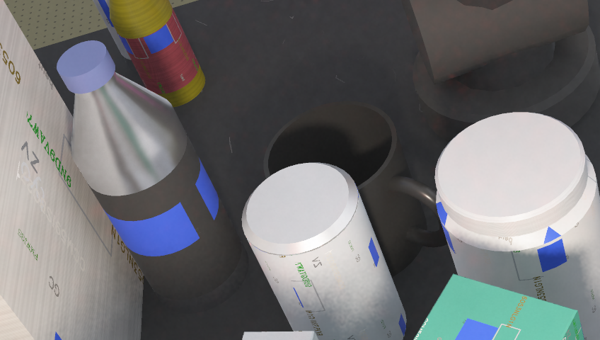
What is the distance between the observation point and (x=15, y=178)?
2.104ft

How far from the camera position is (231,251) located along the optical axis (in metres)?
0.766

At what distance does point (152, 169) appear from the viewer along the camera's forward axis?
0.690 meters

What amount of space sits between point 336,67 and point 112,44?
0.720ft

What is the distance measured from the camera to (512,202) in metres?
0.581

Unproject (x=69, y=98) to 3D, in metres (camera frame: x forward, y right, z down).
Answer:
(0.980, -0.190, -0.059)

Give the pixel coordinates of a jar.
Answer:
[524,211]

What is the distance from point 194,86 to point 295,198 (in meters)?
0.303

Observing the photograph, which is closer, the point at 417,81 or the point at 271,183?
the point at 271,183

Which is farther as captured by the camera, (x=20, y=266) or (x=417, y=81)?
(x=417, y=81)

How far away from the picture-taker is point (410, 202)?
0.734m

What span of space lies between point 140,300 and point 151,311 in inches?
0.42

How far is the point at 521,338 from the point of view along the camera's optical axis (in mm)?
498

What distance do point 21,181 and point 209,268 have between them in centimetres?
15.2

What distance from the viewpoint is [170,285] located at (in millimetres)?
758

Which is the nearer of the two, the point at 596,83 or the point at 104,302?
the point at 104,302

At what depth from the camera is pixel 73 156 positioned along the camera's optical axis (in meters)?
0.702

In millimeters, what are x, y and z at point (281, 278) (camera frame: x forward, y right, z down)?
(645, -10, 59)
